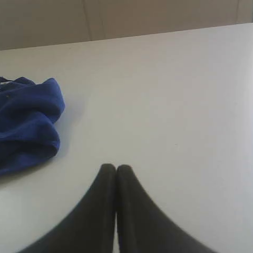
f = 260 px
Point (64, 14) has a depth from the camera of 910 mm.
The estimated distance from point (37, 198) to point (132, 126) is 163 mm.
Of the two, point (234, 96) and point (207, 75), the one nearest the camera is point (234, 96).
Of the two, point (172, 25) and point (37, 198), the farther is point (172, 25).
